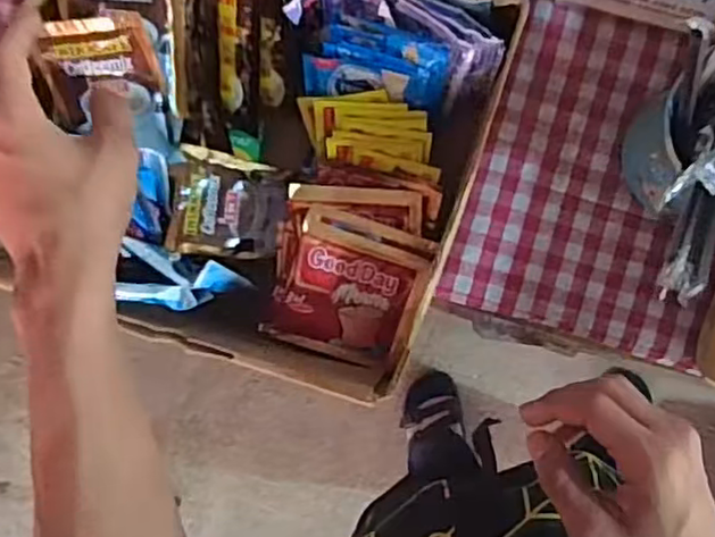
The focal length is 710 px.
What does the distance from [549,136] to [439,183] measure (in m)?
0.097

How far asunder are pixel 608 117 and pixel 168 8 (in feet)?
0.978

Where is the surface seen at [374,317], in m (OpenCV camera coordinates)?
(0.014, 0.033, 0.476)

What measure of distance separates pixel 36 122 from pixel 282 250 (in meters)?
0.164

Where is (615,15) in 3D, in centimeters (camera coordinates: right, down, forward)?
(18.7, -18.2, 50.0)

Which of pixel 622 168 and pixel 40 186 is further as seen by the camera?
pixel 622 168

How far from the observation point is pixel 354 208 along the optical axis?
1.594 feet

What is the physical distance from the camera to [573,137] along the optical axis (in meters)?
0.513

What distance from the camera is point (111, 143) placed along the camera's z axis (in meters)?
0.408

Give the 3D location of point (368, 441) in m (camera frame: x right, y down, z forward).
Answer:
(0.030, 0.334, 1.373)

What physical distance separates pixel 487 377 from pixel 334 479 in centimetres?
35.7

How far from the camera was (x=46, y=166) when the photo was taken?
0.389 meters

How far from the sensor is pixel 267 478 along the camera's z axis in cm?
142.5

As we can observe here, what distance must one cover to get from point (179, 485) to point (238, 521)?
139mm

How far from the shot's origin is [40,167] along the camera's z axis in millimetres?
388

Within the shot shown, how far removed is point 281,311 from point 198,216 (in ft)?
0.279

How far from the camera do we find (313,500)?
1.408m

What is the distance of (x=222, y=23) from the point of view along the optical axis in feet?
1.569

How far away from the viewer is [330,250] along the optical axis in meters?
0.476

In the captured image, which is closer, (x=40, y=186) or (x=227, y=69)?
(x=40, y=186)
